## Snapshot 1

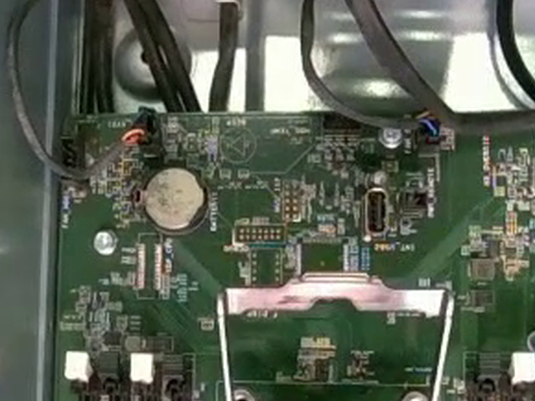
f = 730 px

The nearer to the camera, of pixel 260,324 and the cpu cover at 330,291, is the cpu cover at 330,291.
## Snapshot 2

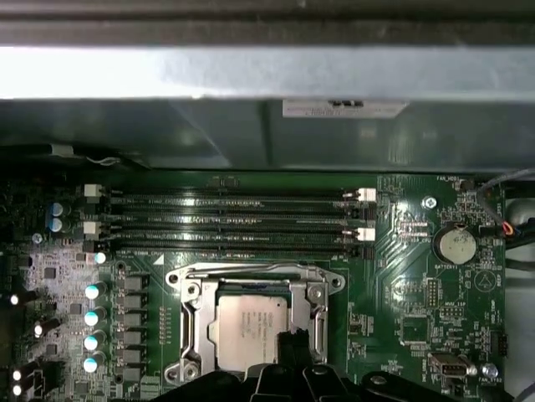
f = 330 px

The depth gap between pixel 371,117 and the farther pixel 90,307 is 105 millimetres.
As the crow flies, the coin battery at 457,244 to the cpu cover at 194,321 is 153 millimetres.
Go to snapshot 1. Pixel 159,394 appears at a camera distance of 231 millimetres.
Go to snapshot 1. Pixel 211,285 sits 239 millimetres from the camera.
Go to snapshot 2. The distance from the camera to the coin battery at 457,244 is 182 millimetres.
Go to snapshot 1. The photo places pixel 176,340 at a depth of 236 millimetres.
